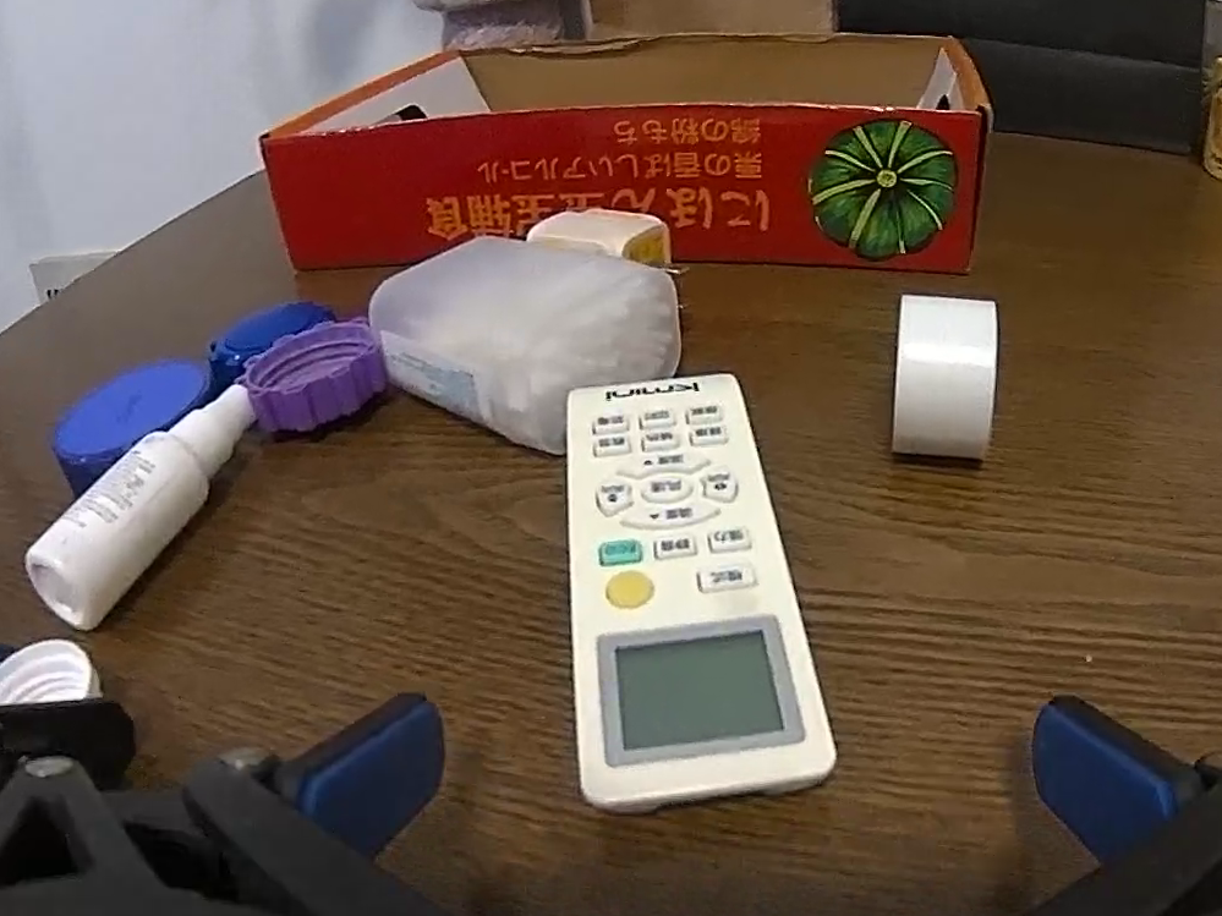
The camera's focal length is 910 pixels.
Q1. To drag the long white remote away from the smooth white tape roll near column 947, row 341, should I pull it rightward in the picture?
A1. No

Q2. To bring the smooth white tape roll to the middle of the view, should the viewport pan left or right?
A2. Right

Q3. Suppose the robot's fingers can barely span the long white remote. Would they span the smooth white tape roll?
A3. Yes

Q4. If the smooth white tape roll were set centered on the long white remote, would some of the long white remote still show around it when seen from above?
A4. Yes

